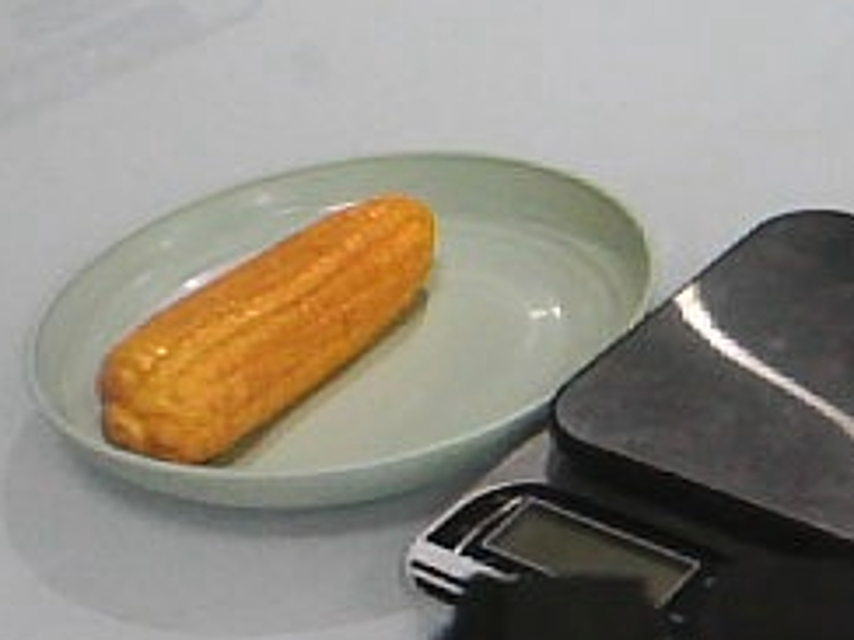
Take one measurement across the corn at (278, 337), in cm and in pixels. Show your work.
Physical span ≈ 4.4 cm
Opposite edges: (231, 269), (313, 387)
Span in pixels = √((313 − 231)² + (387 − 269)²) = 144 px
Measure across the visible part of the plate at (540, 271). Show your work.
Physical span ≈ 19.2 cm
Opposite edges: (33, 394), (647, 272)
Span in pixels = √((647 − 33)² + (394 − 272)²) = 626 px
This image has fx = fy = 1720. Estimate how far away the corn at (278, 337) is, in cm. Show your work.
Distance from the camera = focal length × physical span / span in pixels = 1720 × 4.4 / 144 = 52.6 cm
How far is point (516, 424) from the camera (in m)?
0.479
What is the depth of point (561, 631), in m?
0.106
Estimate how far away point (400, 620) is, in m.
0.451
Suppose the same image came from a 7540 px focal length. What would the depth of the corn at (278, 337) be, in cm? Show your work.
Distance from the camera = focal length × physical span / span in pixels = 7540 × 4.4 / 144 = 230.4 cm
